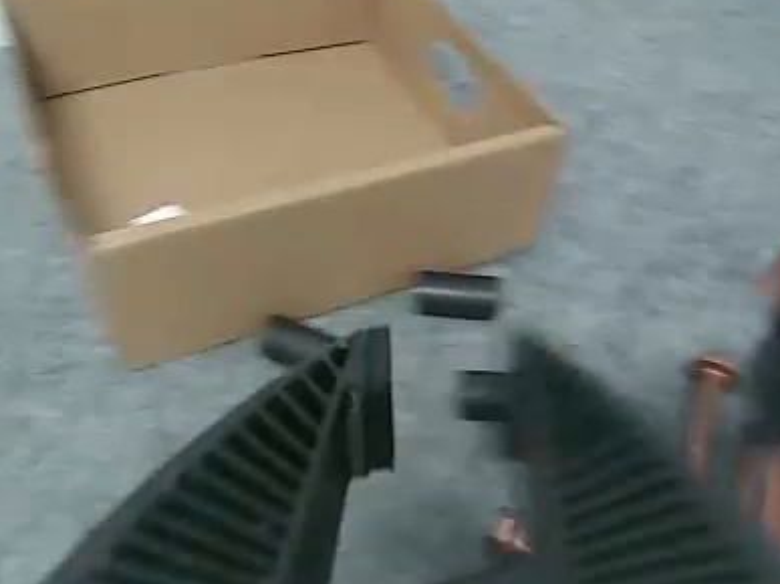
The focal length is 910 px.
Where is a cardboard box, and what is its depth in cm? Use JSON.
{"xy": [254, 89], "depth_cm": 48.1}
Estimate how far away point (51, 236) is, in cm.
38.7
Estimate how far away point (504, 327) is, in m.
0.378
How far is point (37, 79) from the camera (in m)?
0.438
